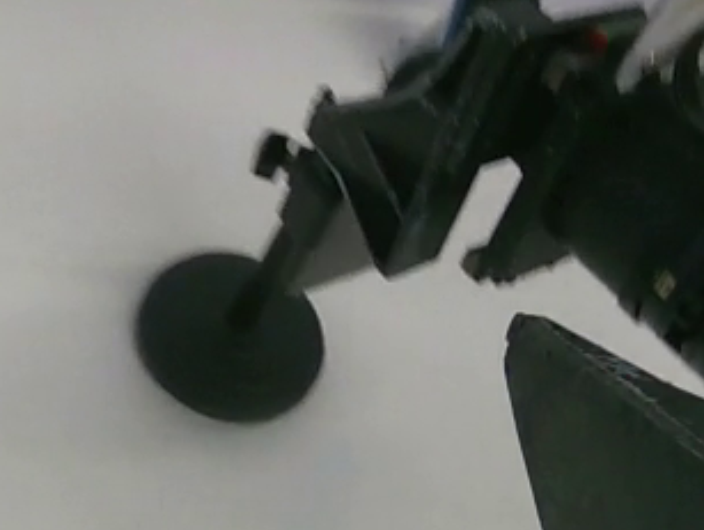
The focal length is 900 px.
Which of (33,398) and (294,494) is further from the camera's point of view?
(294,494)

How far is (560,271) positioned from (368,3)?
282 millimetres

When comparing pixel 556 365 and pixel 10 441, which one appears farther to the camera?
pixel 10 441

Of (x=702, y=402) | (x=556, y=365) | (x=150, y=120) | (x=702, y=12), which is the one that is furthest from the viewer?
(x=150, y=120)

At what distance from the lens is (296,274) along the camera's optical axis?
401 mm

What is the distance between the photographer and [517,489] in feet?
1.85

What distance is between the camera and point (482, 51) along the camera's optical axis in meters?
0.25

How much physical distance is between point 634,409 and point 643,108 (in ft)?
0.58

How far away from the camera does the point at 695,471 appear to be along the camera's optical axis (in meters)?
0.09

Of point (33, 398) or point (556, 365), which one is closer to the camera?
point (556, 365)

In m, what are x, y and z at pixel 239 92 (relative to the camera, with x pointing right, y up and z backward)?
(-0.082, 0.125, -0.647)

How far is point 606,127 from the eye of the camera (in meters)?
0.26

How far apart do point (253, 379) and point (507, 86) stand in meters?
0.29

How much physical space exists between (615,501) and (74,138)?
1.648ft

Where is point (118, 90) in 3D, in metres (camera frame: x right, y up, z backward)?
(-0.159, 0.118, -0.593)

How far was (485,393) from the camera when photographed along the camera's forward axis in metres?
0.59

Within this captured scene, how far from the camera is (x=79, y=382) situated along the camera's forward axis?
1.545 feet

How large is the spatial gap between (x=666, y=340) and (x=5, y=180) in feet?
1.28

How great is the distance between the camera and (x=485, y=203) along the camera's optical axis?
2.191 feet

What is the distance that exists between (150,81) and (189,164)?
0.07 m

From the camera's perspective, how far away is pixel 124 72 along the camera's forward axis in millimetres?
606

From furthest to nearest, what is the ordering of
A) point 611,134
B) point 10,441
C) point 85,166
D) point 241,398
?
point 85,166
point 241,398
point 10,441
point 611,134

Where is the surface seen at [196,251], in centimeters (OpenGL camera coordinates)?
(-9.7, 0.9, -55.1)
